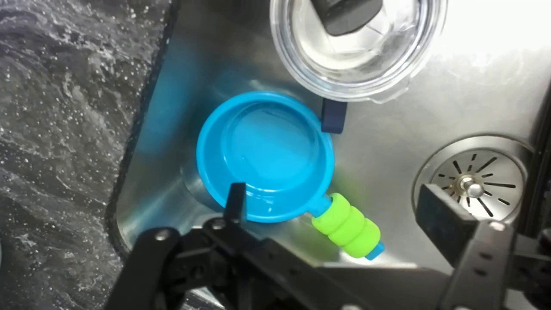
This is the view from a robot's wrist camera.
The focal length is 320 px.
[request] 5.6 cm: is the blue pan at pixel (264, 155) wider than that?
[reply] yes
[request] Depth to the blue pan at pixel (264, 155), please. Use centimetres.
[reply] 31.3 cm
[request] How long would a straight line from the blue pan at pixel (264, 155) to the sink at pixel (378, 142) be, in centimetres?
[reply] 11.0 cm
